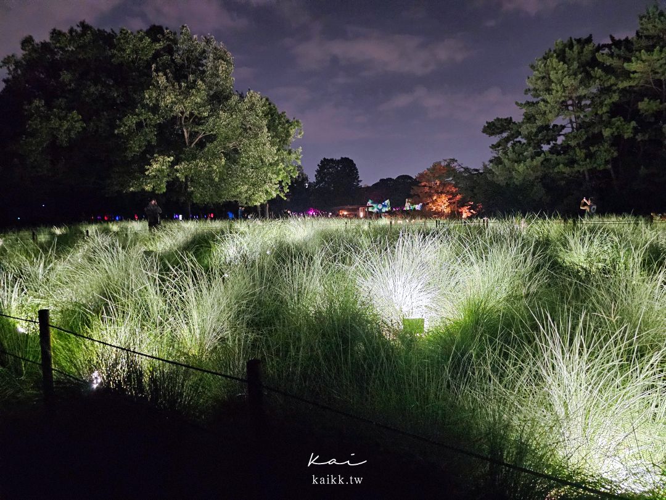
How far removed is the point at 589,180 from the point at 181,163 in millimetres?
21167

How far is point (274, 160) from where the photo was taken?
802 inches

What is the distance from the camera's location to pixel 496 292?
163 inches

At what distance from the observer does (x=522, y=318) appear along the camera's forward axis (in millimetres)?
3611

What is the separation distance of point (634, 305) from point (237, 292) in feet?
11.8

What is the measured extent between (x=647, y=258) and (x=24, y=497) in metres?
7.28

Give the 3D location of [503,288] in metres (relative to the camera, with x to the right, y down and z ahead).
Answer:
(1.77, 0.40, 4.28)

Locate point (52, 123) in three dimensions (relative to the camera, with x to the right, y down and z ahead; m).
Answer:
(-10.81, -4.89, 15.88)

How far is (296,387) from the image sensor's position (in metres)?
2.89

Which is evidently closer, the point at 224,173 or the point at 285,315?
the point at 285,315

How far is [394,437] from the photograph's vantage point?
7.88 feet

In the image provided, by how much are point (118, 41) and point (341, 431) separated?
19.7 m

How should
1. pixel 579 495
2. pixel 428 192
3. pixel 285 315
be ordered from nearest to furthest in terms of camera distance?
1. pixel 579 495
2. pixel 285 315
3. pixel 428 192

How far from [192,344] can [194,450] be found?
1057 millimetres

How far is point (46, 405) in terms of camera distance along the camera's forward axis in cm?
297

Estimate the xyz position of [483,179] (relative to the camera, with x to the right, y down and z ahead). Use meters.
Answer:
(10.32, -4.85, 28.28)

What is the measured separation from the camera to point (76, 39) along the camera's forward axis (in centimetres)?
1705

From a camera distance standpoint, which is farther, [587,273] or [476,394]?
[587,273]

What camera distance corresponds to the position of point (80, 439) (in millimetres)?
2668

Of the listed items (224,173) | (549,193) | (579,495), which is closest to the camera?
(579,495)

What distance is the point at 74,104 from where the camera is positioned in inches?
687

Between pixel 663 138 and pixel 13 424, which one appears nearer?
pixel 13 424

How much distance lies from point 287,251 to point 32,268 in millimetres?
3565
